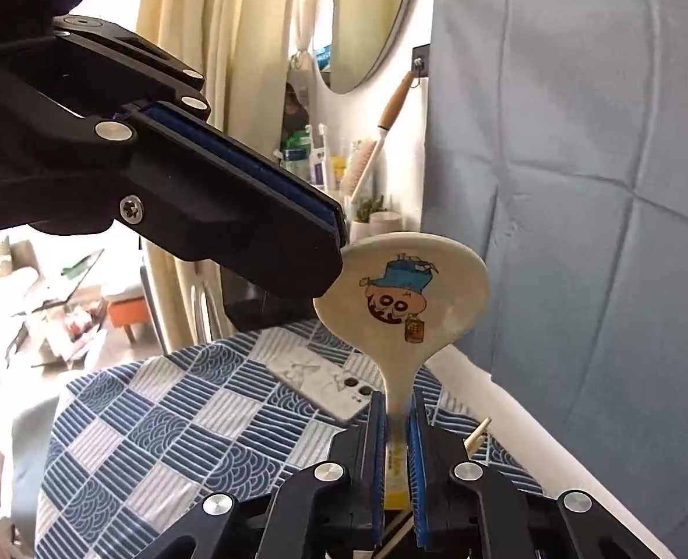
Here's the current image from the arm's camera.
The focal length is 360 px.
Can you tell me which is farther away, point column 121, row 406 or point column 113, row 346? point column 113, row 346
Say the depth of the phone at column 325, row 386. (Unit: millimeters) 471
Which is at a greater distance from the camera, point column 454, row 27 or point column 234, row 32? point column 234, row 32
Does point column 483, row 328 sit beyond the 210 mm mark from the camera? Answer yes or no. Yes
So how far away from us is point column 275, row 449 in this picture in millimeters? 384
Report the depth value at point column 579, row 535. (Unit: millimeters) 45
Find the real distance, not the image one, between the phone at column 325, row 386 and point column 483, row 328. (Unit: millimeters) 238
